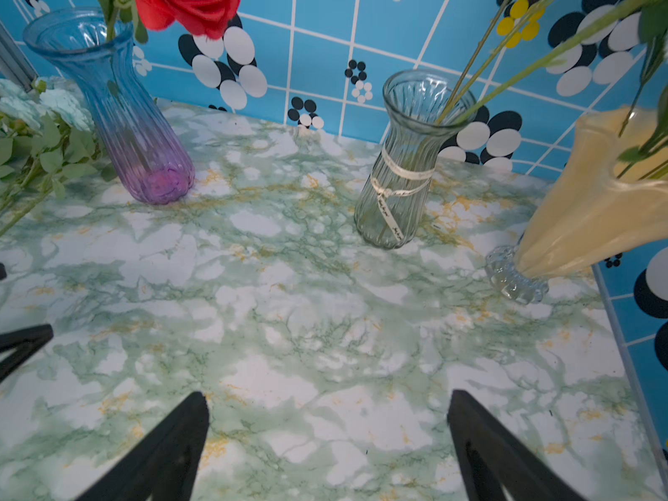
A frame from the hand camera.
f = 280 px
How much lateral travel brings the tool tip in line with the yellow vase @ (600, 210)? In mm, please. 259mm right.
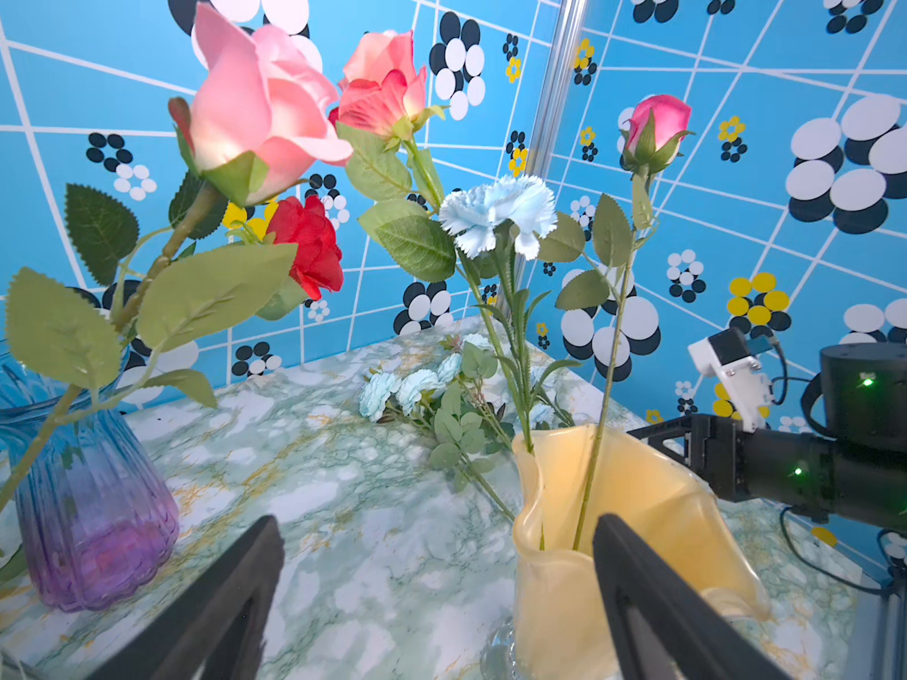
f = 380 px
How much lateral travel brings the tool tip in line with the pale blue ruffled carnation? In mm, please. 40mm right.
